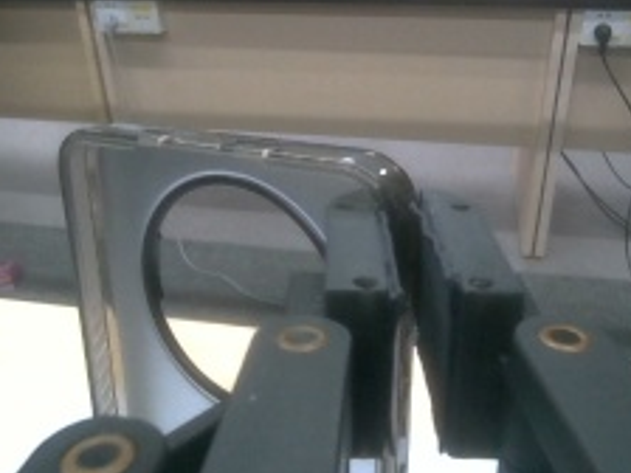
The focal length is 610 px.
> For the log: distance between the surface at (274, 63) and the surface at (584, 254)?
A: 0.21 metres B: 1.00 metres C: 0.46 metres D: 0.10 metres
B: 1.00 metres
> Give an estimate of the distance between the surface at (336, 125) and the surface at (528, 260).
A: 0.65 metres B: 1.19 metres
A: 0.65 metres
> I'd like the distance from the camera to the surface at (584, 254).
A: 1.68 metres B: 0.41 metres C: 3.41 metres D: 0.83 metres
A: 1.68 metres
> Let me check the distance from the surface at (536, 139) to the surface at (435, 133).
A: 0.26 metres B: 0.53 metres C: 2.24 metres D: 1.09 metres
A: 0.26 metres
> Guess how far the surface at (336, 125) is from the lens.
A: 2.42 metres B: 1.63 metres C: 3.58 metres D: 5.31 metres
B: 1.63 metres
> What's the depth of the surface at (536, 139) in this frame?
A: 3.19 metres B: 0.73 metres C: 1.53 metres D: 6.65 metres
C: 1.53 metres
